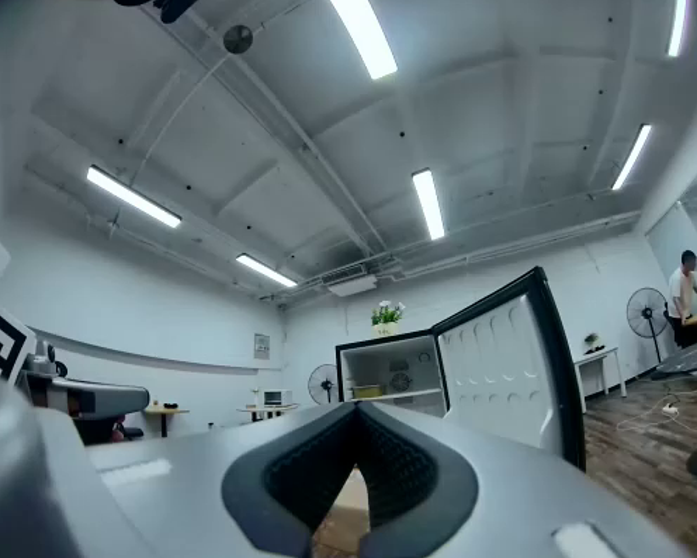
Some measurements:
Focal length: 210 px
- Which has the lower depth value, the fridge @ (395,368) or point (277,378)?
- the fridge @ (395,368)
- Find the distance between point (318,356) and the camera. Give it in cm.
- about 444 cm
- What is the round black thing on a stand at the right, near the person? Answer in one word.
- Fan
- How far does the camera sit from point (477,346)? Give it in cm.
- about 48 cm
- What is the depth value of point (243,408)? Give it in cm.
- about 341 cm
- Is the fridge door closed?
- No, the fridge door is open.
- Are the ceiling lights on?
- Yes, the ceiling lights are on.
